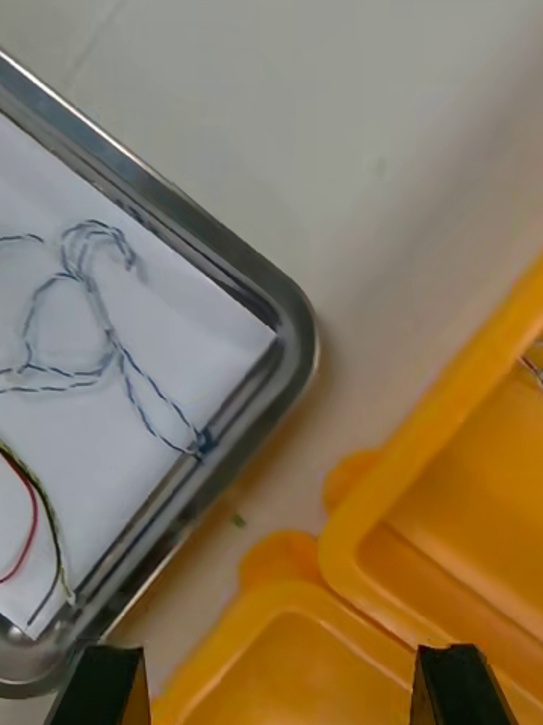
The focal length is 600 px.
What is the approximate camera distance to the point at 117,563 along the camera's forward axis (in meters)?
0.307

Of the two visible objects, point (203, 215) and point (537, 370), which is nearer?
point (203, 215)

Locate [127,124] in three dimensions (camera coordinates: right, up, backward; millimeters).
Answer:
(-67, 111, -282)

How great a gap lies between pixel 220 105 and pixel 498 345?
6.58 inches

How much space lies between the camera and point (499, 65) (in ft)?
0.900

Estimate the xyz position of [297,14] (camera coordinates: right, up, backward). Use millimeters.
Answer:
(12, 158, -272)

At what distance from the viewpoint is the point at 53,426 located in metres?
0.303

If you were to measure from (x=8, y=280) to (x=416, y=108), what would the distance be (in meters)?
0.211

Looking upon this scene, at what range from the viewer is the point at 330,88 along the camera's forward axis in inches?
10.93

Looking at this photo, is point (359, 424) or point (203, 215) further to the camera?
point (359, 424)

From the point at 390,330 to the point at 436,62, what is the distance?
0.125 metres

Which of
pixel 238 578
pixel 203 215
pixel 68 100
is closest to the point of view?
pixel 203 215

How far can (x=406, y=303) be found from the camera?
0.293 metres

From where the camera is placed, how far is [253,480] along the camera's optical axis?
12.20 inches

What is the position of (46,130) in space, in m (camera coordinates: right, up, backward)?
(-0.106, 0.108, -0.282)

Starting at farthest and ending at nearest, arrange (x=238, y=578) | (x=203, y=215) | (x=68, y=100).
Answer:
1. (x=238, y=578)
2. (x=68, y=100)
3. (x=203, y=215)

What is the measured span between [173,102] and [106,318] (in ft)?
0.350

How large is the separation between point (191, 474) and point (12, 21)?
8.92 inches

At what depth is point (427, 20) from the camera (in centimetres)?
27.1

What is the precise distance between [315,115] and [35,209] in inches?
5.50

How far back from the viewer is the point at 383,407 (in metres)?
0.302

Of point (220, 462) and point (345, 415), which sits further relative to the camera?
point (345, 415)

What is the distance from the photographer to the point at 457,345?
0.971 ft
